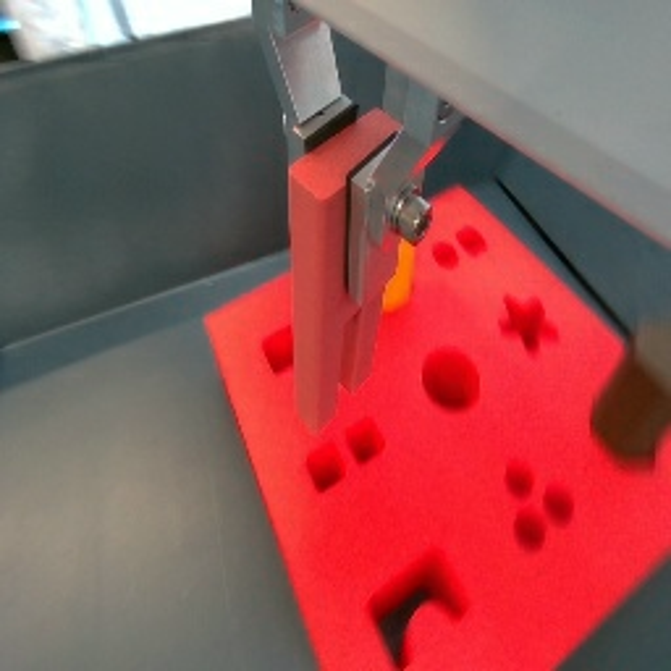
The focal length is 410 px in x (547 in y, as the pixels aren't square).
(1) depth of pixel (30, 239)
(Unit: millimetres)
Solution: 321 millimetres
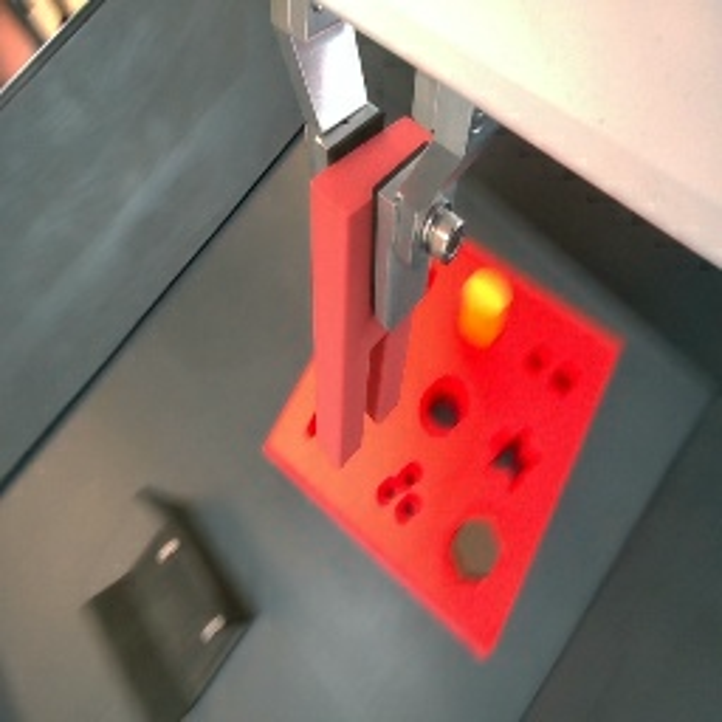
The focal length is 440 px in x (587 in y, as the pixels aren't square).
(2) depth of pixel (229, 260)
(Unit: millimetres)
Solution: 527 millimetres
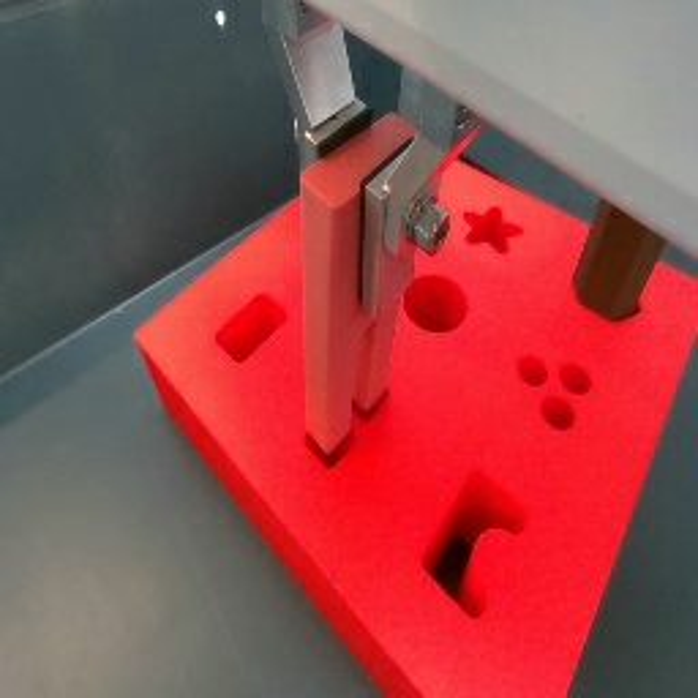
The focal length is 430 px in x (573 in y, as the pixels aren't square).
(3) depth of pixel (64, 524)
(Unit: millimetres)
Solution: 230 millimetres
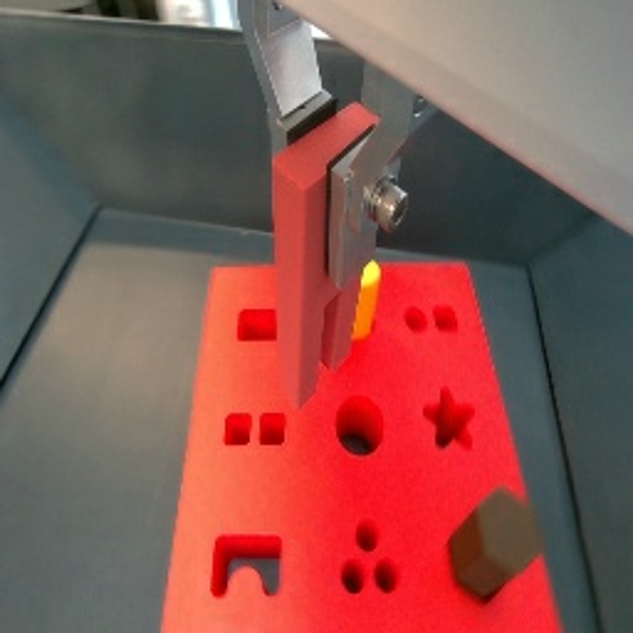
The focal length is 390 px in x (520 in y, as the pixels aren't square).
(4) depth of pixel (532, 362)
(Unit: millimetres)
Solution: 359 millimetres
